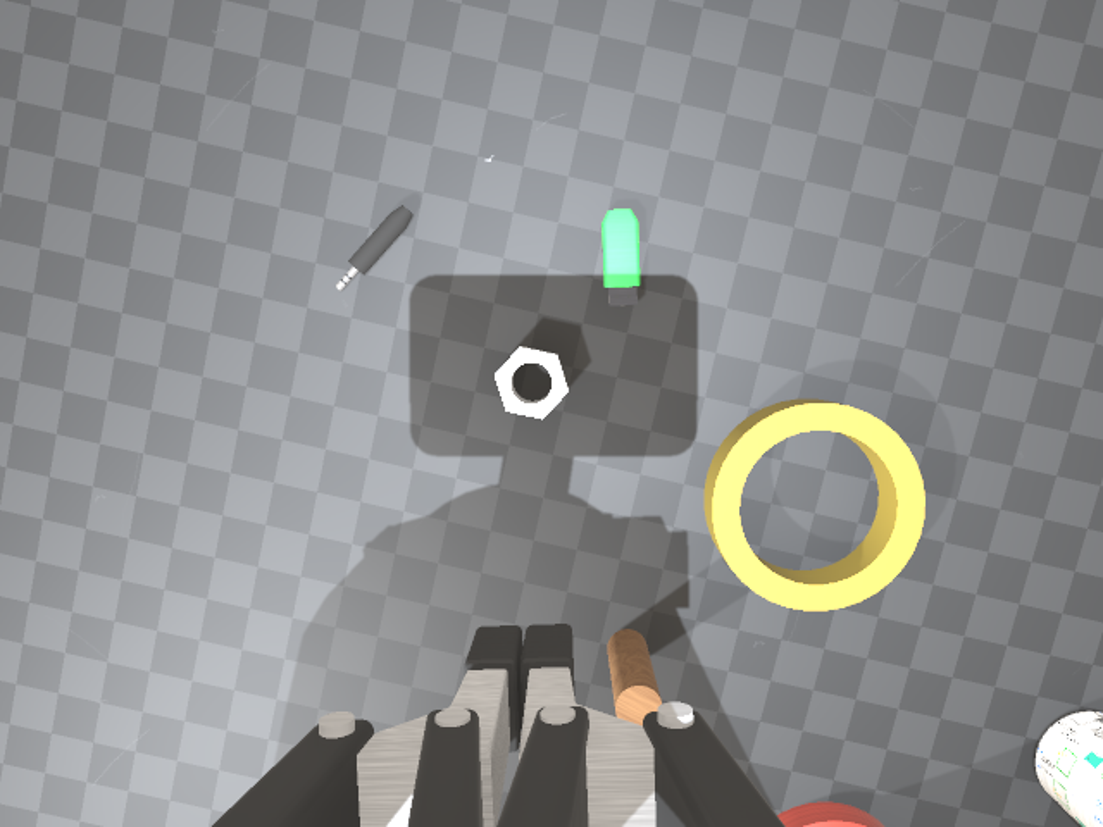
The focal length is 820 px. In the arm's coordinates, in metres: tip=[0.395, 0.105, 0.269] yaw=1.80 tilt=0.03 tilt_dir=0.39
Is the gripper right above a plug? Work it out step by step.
Plug: pixel (621, 257)
Spot straight below the gripper: (550, 448)
Error right in the picture ≈ 0.038 m
Error up in the picture ≈ 0.094 m
Picture right, in the arm's axes = (cos(yaw), sin(yaw)) = (cos(1.80), sin(1.80)) = (-0.227, 0.974)
Picture up, in the arm's axes = (-sin(yaw), cos(yaw)) = (-0.974, -0.227)
Move = error right * picture right + error up * picture up = 0.038 * (-0.227, 0.974) + 0.094 * (-0.974, -0.227) = (-0.100, 0.016) m
New position = tip + move = (0.395, 0.105) + (-0.100, 0.016) = (0.295, 0.121) m
Distance to move = sqrt((-0.100)^2 + 0.016^2) = 0.101 m
Lined up (within 0.02 m)? 0.101 >= 0.02, so no
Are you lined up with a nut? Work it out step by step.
Nut: pixel (514, 398)
Spot straight below the gripper: (550, 448)
Error right in the picture ≈ -0.016 m
Error up in the picture ≈ 0.027 m
Picture right, in the arm's axes = (cos(yaw), sin(yaw)) = (cos(1.80), sin(1.80)) = (-0.227, 0.974)
Picture up, in the arm's axes = (-sin(yaw), cos(yaw)) = (-0.974, -0.227)
Move = error right * picture right + error up * picture up = -0.016 * (-0.227, 0.974) + 0.027 * (-0.974, -0.227) = (-0.023, -0.022) m
New position = tip + move = (0.395, 0.105) + (-0.023, -0.022) = (0.372, 0.083) m
Distance to move = sqrt((-0.023)^2 + (-0.022)^2) = 0.032 m
Lined up (within 0.02 m)? 0.032 >= 0.02, so no
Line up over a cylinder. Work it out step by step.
Cylinder: pixel (631, 676)
Spot straight below the gripper: (550, 448)
Error right in the picture ≈ 0.034 m
Error up in the picture ≈ -0.097 m
Picture right, in the arm's axes = (cos(yaw), sin(yaw)) = (cos(1.80), sin(1.80)) = (-0.227, 0.974)
Picture up, in the arm's axes = (-sin(yaw), cos(yaw)) = (-0.974, -0.227)
Move = error right * picture right + error up * picture up = 0.034 * (-0.227, 0.974) + (-0.097) * (-0.974, -0.227) = (0.087, 0.055) m
New position = tip + move = (0.395, 0.105) + (0.087, 0.055) = (0.482, 0.160) m
Distance to move = sqrt(0.087^2 + 0.055^2) = 0.103 m
Lined up before moving (within 0.02 m)? 0.103 >= 0.02, so no
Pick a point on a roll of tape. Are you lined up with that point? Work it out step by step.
Roll of tape: pixel (881, 538)
Spot straight below the gripper: (550, 448)
Error right in the picture ≈ 0.162 m
Error up in the picture ≈ -0.049 m
Picture right, in the arm's axes = (cos(yaw), sin(yaw)) = (cos(1.80), sin(1.80)) = (-0.227, 0.974)
Picture up, in the arm's axes = (-sin(yaw), cos(yaw)) = (-0.974, -0.227)
Move = error right * picture right + error up * picture up = 0.162 * (-0.227, 0.974) + (-0.049) * (-0.974, -0.227) = (0.011, 0.169) m
New position = tip + move = (0.395, 0.105) + (0.011, 0.169) = (0.406, 0.274) m
Distance to move = sqrt(0.011^2 + 0.169^2) = 0.169 m
Lined up (within 0.02 m)? 0.169 >= 0.02, so no
